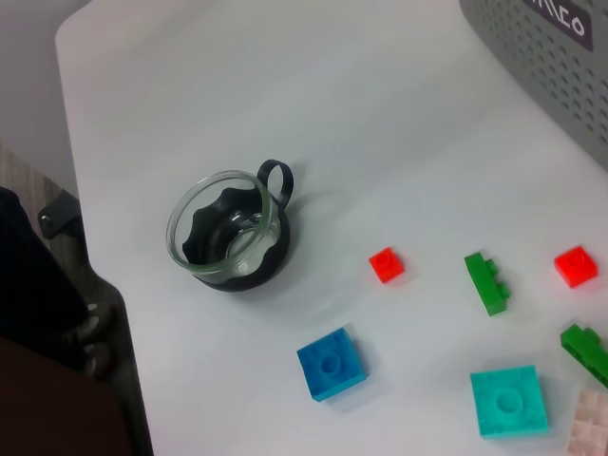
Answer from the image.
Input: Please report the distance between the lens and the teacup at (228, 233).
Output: 15.5 in
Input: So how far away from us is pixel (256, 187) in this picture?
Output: 14.9 in
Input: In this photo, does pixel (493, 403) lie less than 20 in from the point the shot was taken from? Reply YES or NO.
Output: YES
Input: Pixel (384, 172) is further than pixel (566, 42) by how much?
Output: 4.7 in
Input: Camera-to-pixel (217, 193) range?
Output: 15.2 in
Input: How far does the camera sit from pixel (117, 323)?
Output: 56.8 in
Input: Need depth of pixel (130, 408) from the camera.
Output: 51.7 in
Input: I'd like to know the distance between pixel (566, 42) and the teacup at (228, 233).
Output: 9.2 in
